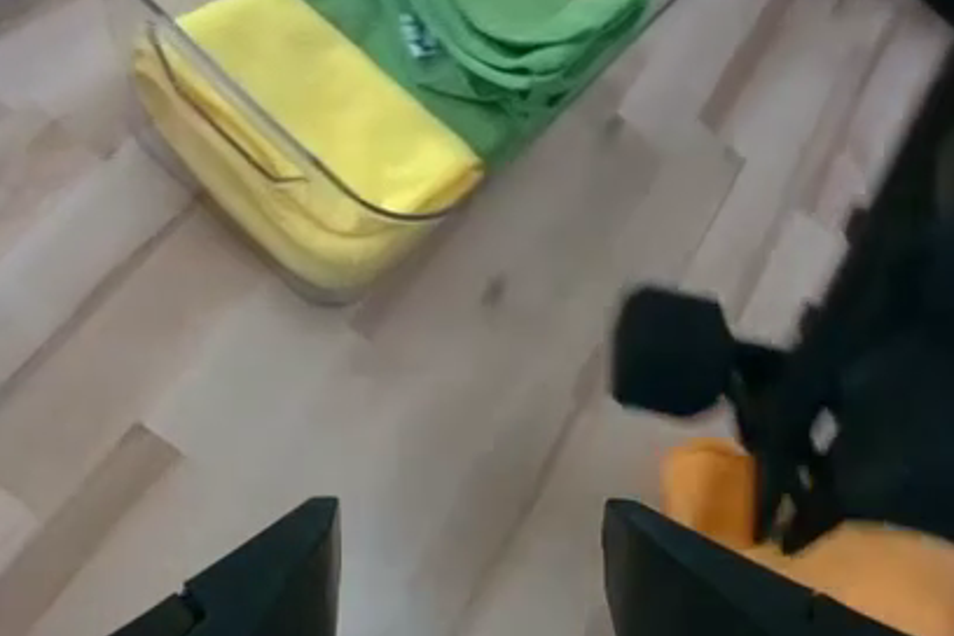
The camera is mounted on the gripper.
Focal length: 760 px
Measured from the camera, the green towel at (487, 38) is 14 in away.
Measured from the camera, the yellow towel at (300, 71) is 14 in away.
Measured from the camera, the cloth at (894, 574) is 16 in away.
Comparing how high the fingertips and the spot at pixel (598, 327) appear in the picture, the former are lower.
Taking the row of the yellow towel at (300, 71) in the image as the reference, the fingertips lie below it.
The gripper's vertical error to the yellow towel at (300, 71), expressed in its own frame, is 3 in up.
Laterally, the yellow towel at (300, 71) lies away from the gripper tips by 2 in to the left.
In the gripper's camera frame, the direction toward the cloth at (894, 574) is down.
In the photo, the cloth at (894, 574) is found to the right of the gripper.
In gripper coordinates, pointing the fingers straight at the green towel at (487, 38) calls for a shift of 1 in to the right and 4 in up.
